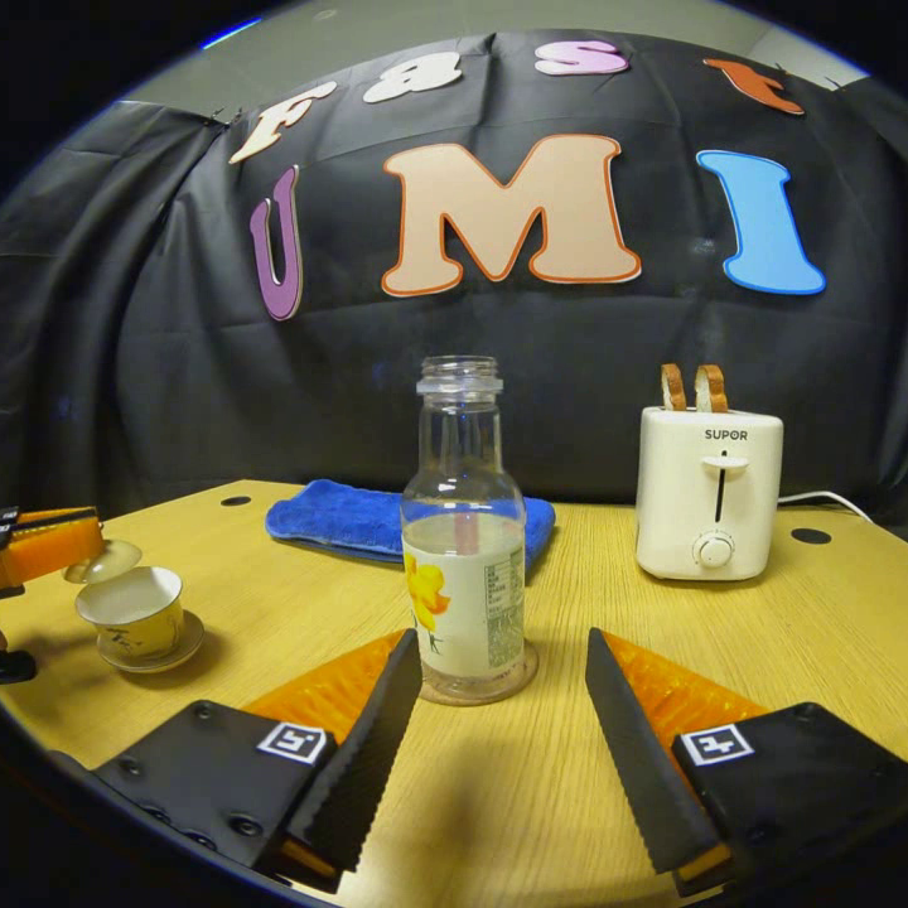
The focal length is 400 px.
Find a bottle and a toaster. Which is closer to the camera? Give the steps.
Bottle: at (463, 555), depth: about 16.5 cm
Toaster: at (710, 492), depth: about 29.3 cm
Depths: 16.5 < 29.3
Answer: bottle
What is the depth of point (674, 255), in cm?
44.1
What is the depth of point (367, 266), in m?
0.54
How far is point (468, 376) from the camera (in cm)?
17.1
